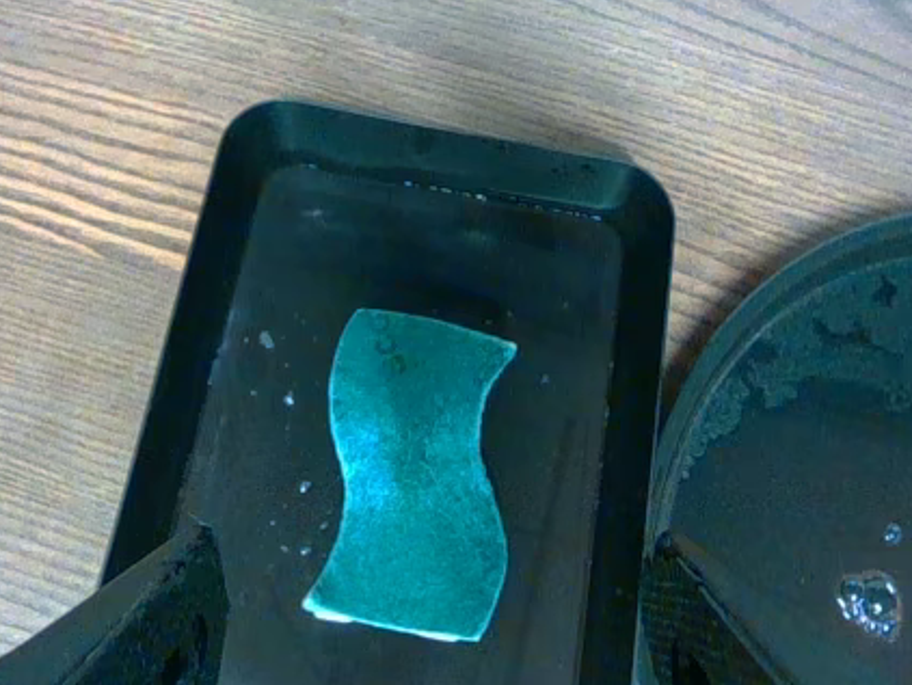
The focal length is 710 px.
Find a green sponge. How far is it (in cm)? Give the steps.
Location: (413, 575)
Endpoints: (399, 630), (436, 321)
Size in pixels = √((436 − 399)² + (630 − 321)²) = 311 px
Physical size ≈ 11.3 cm
Depth = focal length × physical size / size in pixels = 710 × 11.3 / 311 = 25.8 cm
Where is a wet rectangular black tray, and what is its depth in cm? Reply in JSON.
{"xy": [489, 234], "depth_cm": 31.9}
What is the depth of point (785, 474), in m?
0.297
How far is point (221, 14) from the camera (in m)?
0.344
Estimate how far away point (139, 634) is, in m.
0.070
